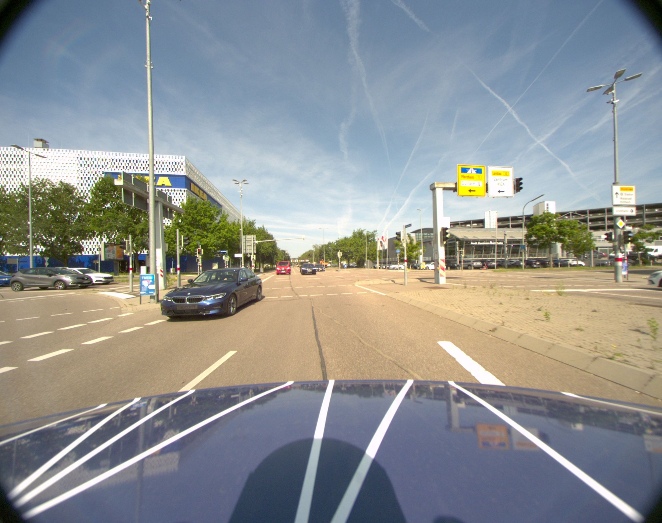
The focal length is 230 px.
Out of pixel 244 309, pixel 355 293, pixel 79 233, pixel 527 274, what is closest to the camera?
pixel 244 309

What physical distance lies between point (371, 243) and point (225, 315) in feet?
196

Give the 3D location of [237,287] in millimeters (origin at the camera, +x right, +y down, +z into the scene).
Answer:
(-3117, 780, 7650)

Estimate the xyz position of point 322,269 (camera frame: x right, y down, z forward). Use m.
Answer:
(-1.82, 1.01, 43.93)

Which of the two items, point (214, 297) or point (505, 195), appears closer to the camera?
point (214, 297)

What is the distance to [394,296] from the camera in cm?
938

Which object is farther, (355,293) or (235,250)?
(235,250)

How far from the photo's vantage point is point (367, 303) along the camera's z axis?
887 centimetres

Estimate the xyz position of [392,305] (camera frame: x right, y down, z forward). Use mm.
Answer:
(2140, 1492, 8312)

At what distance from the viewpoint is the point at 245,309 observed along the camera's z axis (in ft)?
28.1

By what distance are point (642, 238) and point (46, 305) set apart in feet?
201

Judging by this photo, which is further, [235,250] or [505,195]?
[235,250]

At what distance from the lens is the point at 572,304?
673cm

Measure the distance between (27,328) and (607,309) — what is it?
16.0 metres

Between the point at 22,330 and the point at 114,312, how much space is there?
7.60 feet

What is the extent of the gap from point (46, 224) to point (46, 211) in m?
3.52

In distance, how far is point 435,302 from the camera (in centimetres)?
751

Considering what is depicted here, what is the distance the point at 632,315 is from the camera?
527 centimetres

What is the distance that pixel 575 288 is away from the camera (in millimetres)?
11782

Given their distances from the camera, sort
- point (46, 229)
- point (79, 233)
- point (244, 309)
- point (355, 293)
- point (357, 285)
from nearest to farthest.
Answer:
1. point (244, 309)
2. point (355, 293)
3. point (357, 285)
4. point (46, 229)
5. point (79, 233)

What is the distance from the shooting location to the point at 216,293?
6.62m

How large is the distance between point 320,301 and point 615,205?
1937 cm

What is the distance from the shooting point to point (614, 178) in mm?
16574
